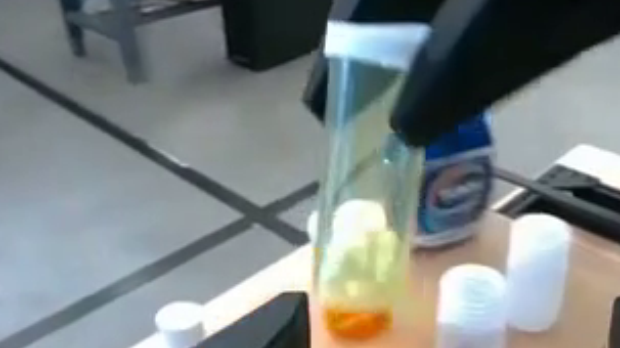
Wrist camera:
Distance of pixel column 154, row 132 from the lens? Around 2.91 metres.
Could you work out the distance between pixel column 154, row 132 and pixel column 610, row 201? It comes to 2.42 metres.
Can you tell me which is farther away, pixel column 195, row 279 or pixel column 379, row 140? Pixel column 195, row 279, by depth.
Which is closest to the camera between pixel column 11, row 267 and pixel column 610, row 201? Should be pixel column 610, row 201.
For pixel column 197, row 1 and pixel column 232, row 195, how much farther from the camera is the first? 1.25 metres farther.
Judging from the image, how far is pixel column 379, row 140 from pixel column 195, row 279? roughly 1.93 metres
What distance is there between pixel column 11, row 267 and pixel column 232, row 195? About 0.72 metres.
